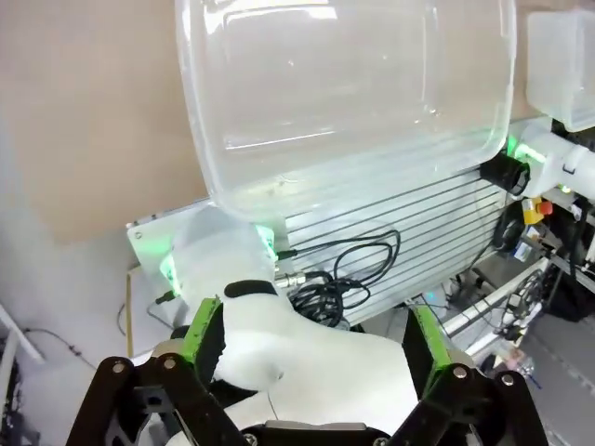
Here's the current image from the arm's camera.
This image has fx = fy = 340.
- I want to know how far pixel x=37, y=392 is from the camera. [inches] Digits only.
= 53
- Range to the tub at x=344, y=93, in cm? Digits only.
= 34
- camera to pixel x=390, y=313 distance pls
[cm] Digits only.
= 82
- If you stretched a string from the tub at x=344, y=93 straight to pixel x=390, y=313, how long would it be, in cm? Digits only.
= 63
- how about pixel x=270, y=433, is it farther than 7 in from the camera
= No
